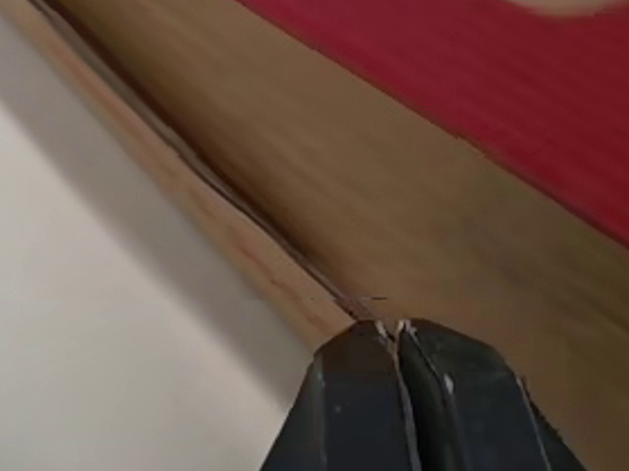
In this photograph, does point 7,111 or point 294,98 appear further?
point 7,111

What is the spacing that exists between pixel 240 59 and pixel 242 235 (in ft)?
0.10

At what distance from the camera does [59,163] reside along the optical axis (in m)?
0.17

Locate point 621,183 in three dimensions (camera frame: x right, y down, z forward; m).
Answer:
(0.033, -0.006, 0.096)

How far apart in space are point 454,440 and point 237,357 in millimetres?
88

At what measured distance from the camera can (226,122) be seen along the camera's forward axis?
0.14 m

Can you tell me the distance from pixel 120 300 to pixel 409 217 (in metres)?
0.06

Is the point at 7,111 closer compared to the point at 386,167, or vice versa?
the point at 386,167

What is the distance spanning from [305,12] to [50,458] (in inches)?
3.18

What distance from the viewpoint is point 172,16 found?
0.466 ft

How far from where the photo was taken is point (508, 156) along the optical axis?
100 millimetres

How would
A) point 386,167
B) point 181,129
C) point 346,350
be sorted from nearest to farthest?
1. point 346,350
2. point 386,167
3. point 181,129

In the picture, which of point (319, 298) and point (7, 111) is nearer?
point (319, 298)

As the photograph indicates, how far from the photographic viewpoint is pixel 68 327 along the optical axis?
0.15m

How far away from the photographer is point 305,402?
0.08 meters

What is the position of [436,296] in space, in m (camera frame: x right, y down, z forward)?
(0.017, 0.008, 0.121)

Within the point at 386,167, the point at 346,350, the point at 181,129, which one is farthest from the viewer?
the point at 181,129

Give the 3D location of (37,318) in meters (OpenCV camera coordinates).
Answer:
(-0.049, 0.015, 0.155)

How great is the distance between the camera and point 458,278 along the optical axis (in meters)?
0.12

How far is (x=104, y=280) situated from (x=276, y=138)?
46mm

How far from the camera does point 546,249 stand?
10.0 centimetres

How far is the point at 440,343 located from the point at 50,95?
0.12 metres

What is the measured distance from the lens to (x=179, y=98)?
15.2 cm
